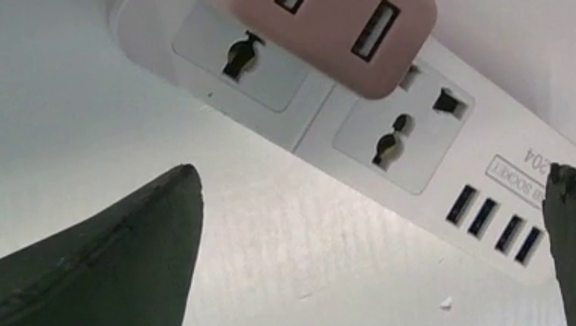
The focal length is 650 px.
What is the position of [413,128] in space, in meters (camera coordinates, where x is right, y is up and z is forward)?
(0.036, 0.010, 0.186)

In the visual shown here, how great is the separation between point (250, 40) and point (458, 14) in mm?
83

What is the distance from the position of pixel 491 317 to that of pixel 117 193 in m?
0.146

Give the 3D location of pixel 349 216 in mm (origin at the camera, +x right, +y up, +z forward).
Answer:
(21, -18, 221)

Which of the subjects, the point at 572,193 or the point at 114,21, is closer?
the point at 572,193

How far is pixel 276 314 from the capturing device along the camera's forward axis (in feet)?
0.733

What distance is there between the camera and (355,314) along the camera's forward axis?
232 millimetres

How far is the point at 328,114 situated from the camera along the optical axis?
6.97 inches

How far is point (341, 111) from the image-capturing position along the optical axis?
178 millimetres

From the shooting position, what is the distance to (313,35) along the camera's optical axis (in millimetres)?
123

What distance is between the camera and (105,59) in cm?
18.8

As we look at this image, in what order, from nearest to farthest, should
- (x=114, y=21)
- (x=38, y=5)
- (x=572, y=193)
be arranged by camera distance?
(x=572, y=193) < (x=114, y=21) < (x=38, y=5)

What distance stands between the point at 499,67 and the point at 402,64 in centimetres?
10.6

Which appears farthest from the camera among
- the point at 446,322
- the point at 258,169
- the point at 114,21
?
the point at 446,322

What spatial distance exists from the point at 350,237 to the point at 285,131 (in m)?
0.063

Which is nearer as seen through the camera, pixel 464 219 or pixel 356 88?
pixel 356 88

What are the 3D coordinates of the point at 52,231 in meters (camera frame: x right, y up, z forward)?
(-0.065, -0.019, 0.197)

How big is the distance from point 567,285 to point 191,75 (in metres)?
0.100

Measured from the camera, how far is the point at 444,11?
0.210m

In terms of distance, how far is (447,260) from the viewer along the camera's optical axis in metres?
0.237

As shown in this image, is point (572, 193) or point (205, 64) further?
point (205, 64)

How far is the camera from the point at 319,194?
216 mm

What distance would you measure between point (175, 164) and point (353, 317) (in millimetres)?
84
